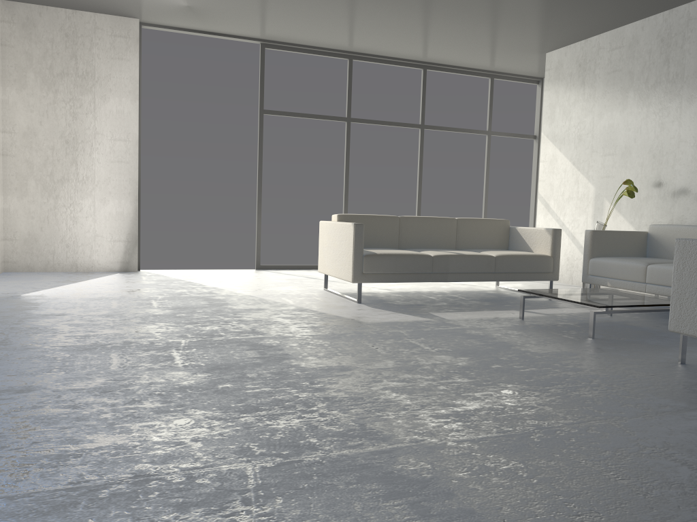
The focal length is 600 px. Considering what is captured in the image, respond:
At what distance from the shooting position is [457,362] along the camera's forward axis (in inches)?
108

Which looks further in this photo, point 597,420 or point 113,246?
point 113,246

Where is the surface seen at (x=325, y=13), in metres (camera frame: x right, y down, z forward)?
(-0.22, -2.29, 5.60)

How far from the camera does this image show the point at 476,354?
291 centimetres

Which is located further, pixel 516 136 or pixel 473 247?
pixel 516 136

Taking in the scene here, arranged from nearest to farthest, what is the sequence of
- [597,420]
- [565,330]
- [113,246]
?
1. [597,420]
2. [565,330]
3. [113,246]

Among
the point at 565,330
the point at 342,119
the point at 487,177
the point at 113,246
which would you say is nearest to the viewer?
the point at 565,330

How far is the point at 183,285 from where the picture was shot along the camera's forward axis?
5135 millimetres

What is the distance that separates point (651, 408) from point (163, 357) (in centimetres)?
196

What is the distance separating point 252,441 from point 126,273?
464 centimetres

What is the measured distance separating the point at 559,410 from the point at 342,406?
75 centimetres

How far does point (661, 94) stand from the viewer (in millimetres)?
5257

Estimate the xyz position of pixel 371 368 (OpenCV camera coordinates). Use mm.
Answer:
(100, 460, 2576)

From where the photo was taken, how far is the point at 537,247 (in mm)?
5222

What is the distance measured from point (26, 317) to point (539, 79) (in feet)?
22.0

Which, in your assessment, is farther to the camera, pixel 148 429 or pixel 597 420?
pixel 597 420

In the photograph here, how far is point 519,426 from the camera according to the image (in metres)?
1.92

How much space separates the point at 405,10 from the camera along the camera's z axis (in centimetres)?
543

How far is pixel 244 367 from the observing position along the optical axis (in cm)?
253

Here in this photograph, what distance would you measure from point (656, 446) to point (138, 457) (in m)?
1.47

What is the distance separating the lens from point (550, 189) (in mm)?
6584

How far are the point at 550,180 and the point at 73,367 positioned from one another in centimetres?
547

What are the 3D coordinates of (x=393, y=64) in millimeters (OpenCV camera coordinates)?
(525, -2315, 7115)
